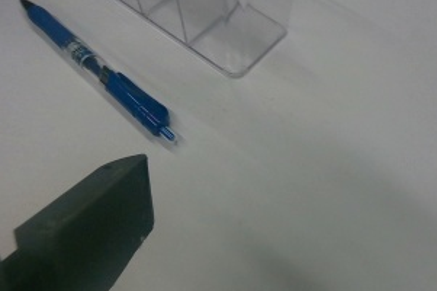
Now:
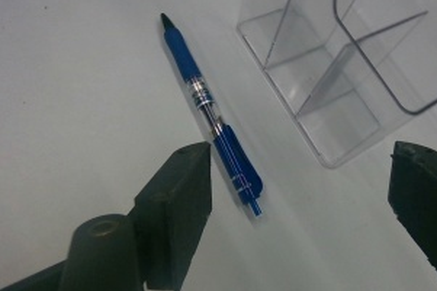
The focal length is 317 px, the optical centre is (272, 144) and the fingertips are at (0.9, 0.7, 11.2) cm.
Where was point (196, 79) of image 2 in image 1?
[71, 41]
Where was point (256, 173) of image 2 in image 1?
[157, 102]
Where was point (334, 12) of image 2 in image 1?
out of view
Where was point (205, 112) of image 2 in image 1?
[88, 66]
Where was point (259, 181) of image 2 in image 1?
[162, 107]
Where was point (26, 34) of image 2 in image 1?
out of view
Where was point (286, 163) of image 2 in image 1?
[191, 87]
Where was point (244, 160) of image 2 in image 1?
[141, 94]
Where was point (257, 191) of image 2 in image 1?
[163, 116]
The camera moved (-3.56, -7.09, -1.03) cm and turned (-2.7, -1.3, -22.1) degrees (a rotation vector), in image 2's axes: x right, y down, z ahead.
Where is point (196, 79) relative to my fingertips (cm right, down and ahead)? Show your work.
In image 1: (71, 41)
Lens distortion: small
With the camera's turn undone = (71, 41) rotated by (2.7, 1.3, 22.1) degrees = (133, -42)
Disparity in y = -42 - 79 = -121 px
Pixels from centre = -42 - 144 = -186 px
Depth = (focal length · move down - pixels from centre · move ahead) / disparity = (317 · (-7.09) - (-186) · (-1.03)) / (-121) = (-2247.53 - 191.58) / (-121) = -2439.11 / (-121) = 20.2 cm
Right of the camera = (x - centre x) · depth / focal length = (196 - 272) · 20.2 / 317 = -4.8 cm
Down from the camera = (y - centre y) · depth / focal length = (79 - 144) · 20.2 / 317 = -4.1 cm
Offset = (right, down, depth) - fingertips = (-4.8, -4.1, 20.2) - (0.9, 0.7, 11.2) = (-5.7, -4.8, 9.0) cm
Between the fingers? no
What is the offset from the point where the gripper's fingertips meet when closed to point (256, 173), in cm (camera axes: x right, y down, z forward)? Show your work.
In image 1: (157, 102)
Lens distortion: small
With the camera's turn undone = (157, 102) rotated by (2.7, 1.3, 22.1) degrees = (191, 48)
Disparity in y = 48 - 173 = -125 px
Pixels from centre = 48 - 144 = -96 px
Depth = (focal length · move down - pixels from centre · move ahead) / disparity = (317 · (-7.09) - (-96) · (-1.03)) / (-125) = (-2247.53 - 98.88) / (-125) = -2346.41 / (-125) = 18.8 cm
Right of the camera = (x - centre x) · depth / focal length = (256 - 272) · 18.8 / 317 = -0.9 cm
Down from the camera = (y - centre y) · depth / focal length = (173 - 144) · 18.8 / 317 = 1.7 cm
Offset = (right, down, depth) - fingertips = (-0.9, 1.7, 18.8) - (0.9, 0.7, 11.2) = (-1.8, 1.0, 7.6) cm
Between the fingers? no
